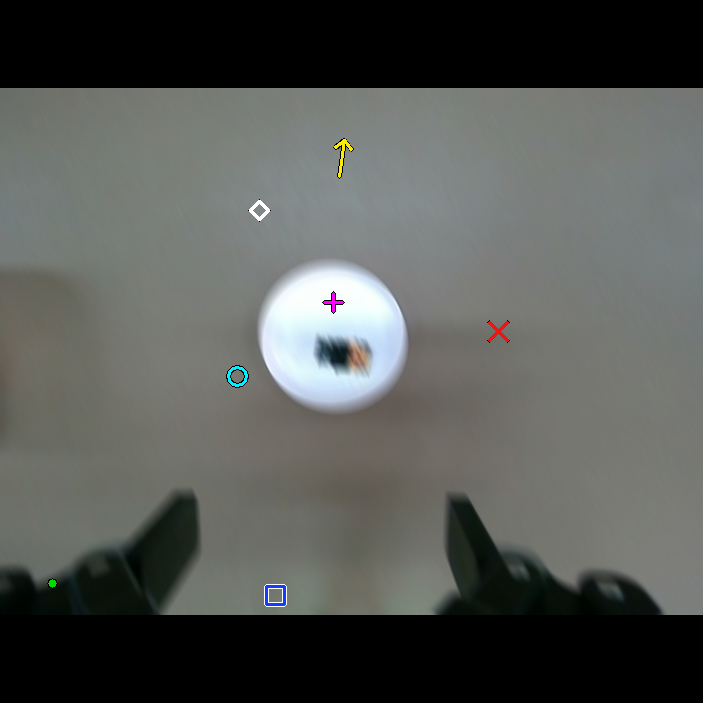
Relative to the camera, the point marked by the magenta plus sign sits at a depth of 21.7 inches.
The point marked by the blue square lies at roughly 25.3 inches from the camera.
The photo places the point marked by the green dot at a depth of 4.3 inches.
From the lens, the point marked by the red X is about 21.9 inches away.
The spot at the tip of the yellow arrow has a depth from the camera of 20.1 inches.
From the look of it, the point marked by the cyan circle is 22.6 inches from the camera.
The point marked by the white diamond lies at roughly 20.9 inches from the camera.
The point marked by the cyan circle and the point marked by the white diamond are 8.6 inches apart.
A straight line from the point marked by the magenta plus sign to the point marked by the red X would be 8.6 inches long.
